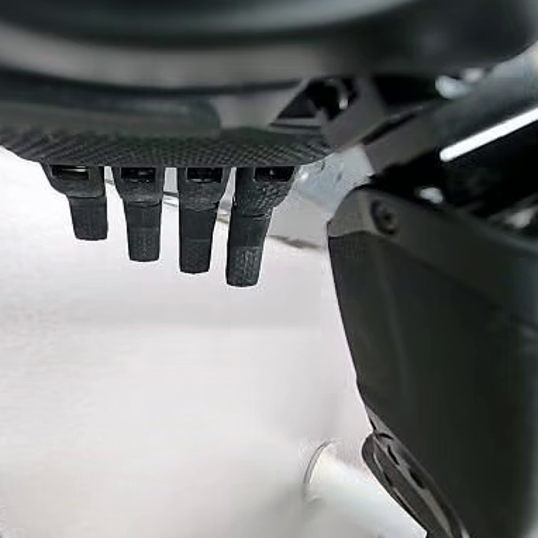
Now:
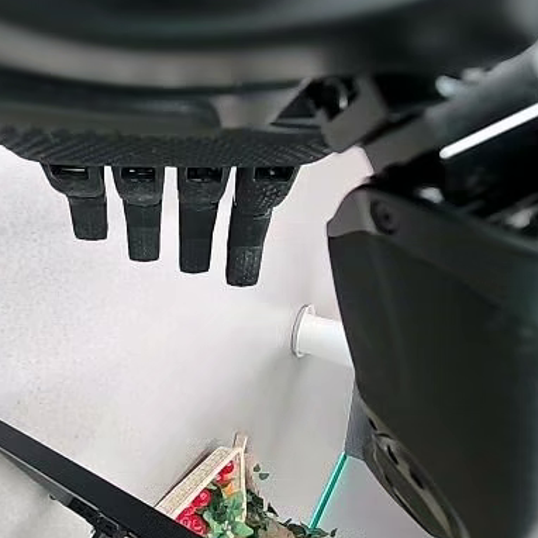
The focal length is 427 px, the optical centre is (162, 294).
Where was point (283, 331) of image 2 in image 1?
[295, 468]
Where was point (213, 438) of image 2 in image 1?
out of view
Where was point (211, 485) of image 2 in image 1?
out of view
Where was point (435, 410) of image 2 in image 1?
on the gripper
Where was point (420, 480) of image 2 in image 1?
on the gripper
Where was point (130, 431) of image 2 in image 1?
out of view
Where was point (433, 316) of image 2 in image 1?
on the gripper
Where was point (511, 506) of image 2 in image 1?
on the gripper
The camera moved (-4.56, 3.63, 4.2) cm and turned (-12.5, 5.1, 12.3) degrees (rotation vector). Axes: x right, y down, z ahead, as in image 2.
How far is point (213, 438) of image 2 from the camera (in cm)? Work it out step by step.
Same point in image 1: out of view, so can't triangulate
Estimated depth ≈ 134.3 cm
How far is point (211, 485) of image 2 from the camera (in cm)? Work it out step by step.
Same point in image 1: out of view, so can't triangulate
Estimated depth ≈ 122.1 cm
